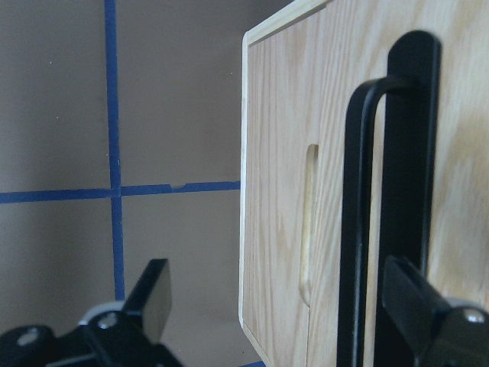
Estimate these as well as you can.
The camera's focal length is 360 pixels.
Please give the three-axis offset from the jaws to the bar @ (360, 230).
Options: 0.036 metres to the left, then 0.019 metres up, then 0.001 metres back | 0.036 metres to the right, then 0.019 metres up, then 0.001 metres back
0.036 metres to the right, then 0.019 metres up, then 0.001 metres back
